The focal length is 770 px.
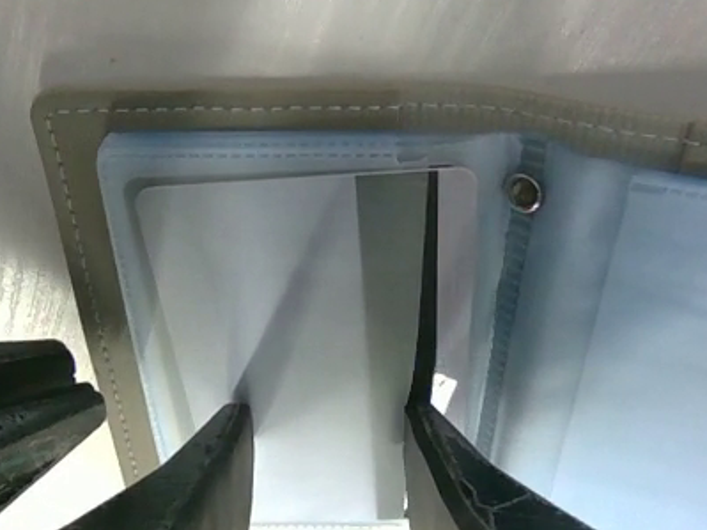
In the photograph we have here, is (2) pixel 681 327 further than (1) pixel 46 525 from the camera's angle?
No

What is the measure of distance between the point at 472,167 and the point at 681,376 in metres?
0.050

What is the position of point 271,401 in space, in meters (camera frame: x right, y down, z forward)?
(-0.015, 0.026, 0.143)

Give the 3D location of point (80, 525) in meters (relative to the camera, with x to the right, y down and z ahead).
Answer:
(-0.032, 0.030, 0.086)

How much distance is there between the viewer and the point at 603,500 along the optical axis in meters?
0.145

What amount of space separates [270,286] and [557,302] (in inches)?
1.90

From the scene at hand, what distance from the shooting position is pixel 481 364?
139 millimetres

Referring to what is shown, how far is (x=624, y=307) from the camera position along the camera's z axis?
0.410ft

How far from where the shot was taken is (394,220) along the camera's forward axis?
125 mm

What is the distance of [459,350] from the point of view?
0.138m

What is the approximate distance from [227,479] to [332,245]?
4.2 cm

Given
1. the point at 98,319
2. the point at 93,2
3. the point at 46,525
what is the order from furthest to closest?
the point at 46,525, the point at 98,319, the point at 93,2

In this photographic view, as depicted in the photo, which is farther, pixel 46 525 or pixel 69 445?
pixel 46 525

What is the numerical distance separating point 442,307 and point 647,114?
0.045 meters

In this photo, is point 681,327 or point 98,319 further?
point 98,319

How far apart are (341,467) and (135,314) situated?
0.051m

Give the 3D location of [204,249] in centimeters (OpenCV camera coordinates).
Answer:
(-2.5, -0.2, 12.9)

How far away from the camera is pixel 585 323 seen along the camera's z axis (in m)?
0.128

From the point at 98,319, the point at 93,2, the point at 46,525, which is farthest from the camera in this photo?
the point at 46,525

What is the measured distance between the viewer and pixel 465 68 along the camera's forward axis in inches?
4.77

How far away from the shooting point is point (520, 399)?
14.0 centimetres

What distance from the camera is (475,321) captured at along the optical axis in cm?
13.5

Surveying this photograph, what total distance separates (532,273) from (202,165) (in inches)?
2.23
